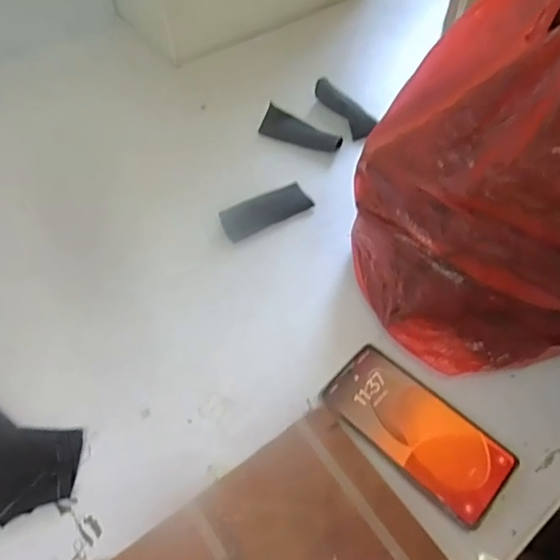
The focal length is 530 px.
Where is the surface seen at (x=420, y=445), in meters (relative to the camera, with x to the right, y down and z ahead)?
(0.117, 0.138, 0.444)

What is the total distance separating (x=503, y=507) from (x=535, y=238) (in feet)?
0.743

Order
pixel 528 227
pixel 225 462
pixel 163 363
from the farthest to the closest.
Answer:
1. pixel 163 363
2. pixel 225 462
3. pixel 528 227

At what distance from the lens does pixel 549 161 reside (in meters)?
0.306

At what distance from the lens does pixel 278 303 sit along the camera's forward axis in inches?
21.06

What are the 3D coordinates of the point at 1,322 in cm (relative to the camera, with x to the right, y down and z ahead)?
(-27.7, 4.2, 53.4)

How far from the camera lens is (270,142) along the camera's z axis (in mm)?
672

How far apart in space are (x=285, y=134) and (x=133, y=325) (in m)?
0.308

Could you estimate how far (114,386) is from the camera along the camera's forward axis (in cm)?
49.1

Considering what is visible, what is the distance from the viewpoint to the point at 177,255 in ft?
1.930

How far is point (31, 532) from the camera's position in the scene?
1.369 feet

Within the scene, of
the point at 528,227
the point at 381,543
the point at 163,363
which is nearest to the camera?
the point at 528,227

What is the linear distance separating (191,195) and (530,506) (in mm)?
468

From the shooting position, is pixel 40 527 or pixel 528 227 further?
pixel 40 527

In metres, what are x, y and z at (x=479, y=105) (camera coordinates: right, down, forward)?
(0.128, -0.111, 0.333)

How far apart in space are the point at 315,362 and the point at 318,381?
1.9 centimetres

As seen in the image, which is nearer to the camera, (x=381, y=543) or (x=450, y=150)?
(x=450, y=150)

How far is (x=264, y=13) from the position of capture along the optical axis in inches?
34.89

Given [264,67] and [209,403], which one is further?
[264,67]

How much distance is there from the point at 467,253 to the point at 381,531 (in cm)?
22.4

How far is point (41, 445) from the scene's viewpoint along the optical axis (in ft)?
1.464

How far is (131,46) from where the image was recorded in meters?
0.861

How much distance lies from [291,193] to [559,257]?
0.315m
